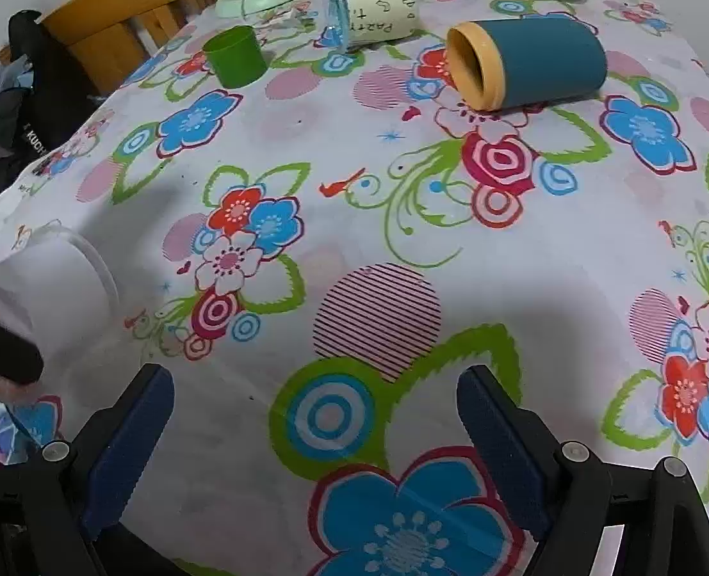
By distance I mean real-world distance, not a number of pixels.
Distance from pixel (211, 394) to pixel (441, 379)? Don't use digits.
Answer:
Eleven centimetres
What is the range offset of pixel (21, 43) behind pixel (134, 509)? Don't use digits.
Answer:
Forty-one centimetres
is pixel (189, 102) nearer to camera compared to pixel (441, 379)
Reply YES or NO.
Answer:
NO
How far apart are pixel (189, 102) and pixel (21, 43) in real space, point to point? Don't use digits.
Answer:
Seventy-nine centimetres
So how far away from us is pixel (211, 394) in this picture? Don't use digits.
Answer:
Eighteen centimetres
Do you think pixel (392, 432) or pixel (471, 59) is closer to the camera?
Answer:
Pixel (392, 432)
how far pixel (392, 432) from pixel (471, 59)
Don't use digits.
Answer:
Twenty-five centimetres
